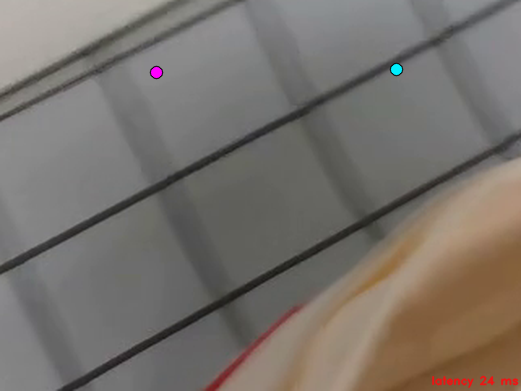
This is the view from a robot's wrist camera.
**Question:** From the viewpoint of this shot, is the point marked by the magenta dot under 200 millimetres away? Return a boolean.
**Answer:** False

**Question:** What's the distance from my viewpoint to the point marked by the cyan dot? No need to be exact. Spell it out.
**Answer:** Three hundred twenty-two millimetres.

